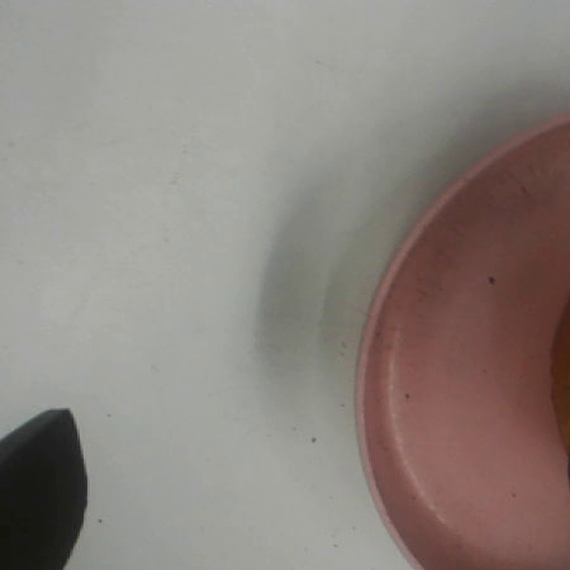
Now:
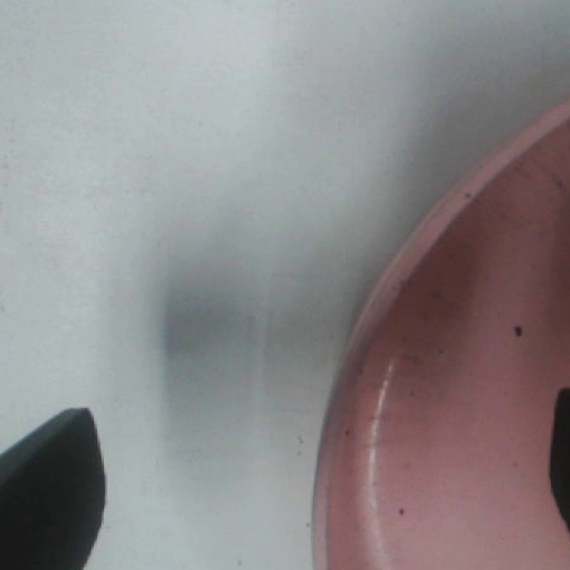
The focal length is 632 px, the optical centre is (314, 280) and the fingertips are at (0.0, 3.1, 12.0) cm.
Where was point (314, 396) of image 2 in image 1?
[355, 315]
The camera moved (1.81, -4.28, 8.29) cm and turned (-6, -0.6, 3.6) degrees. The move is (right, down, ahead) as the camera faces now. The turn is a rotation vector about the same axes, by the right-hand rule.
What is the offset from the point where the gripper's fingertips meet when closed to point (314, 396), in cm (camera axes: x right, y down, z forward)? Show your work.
In image 1: (355, 315)
Lens distortion: small
Without the rotation = (355, 315) rotated by (6, 0.6, -3.6) degrees = (362, 246)
Disparity in y = 246 − 396 = -150 px
Pixels from centre = 246 − 280 = -34 px
Depth = (focal length × move down − pixels from centre × move ahead) / disparity = (632 × (-4.28) − (-34) × 8.29) / (-150) = (-2704.96 − (-281.86)) / (-150) = -2423.1 / (-150) = 16.2 cm
Right of the camera = (x − centre x) × depth / focal length = (314 − 314) × 16.2 / 632 = 0.0 cm
Down from the camera = (y − centre y) × depth / focal length = (396 − 280) × 16.2 / 632 = 3.0 cm
Offset = (right, down, depth) − fingertips = (0.0, 3.0, 16.2) − (0.0, 3.1, 12.0) = (0.0, -0.1, 4.2) cm
Between the fingers? no
